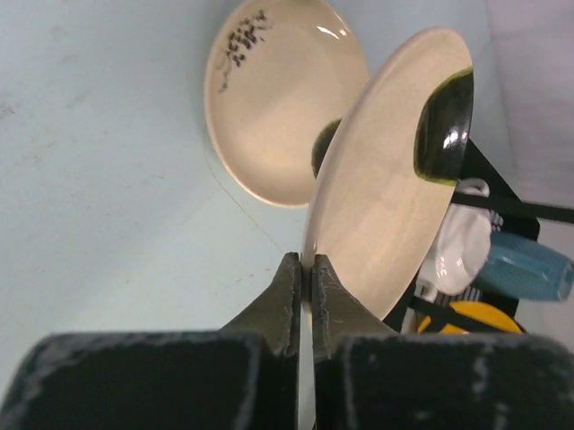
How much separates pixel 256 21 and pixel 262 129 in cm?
7.2

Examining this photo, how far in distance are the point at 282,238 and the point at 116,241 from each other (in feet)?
0.408

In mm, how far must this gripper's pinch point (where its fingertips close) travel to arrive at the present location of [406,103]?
85

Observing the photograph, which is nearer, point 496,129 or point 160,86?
point 160,86

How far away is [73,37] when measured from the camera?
205 mm

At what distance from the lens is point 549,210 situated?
0.260 metres

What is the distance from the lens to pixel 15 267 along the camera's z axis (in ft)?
0.679

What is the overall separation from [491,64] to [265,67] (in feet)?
1.172

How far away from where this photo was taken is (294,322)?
0.275 feet

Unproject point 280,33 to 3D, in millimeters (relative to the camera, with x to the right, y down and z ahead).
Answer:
(-4, -131, 278)

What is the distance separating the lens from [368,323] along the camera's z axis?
0.081 metres

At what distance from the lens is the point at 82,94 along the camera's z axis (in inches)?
8.32

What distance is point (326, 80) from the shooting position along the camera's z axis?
31.2 cm

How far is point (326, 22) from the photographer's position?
0.991ft

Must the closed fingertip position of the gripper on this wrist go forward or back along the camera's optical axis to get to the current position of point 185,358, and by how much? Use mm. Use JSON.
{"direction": "back", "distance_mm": 115}

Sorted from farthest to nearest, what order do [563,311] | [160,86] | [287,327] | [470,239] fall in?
[563,311] > [470,239] > [160,86] > [287,327]

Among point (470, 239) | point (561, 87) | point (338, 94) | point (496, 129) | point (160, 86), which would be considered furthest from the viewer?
point (496, 129)

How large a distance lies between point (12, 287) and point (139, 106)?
0.384ft

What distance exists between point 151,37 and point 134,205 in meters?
0.098

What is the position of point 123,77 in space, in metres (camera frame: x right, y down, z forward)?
(-0.091, -0.077, 0.222)

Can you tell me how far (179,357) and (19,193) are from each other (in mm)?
211

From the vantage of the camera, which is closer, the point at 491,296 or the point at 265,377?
the point at 265,377

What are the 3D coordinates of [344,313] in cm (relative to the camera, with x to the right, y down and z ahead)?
(1.3, 2.2, 8.6)

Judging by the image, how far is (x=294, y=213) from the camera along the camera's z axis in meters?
0.316

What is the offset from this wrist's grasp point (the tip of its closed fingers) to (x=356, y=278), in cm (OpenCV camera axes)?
(2.8, 1.5, 4.9)

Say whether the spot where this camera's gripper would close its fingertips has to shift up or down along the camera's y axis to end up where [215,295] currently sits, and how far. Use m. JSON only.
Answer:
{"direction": "down", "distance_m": 0.040}
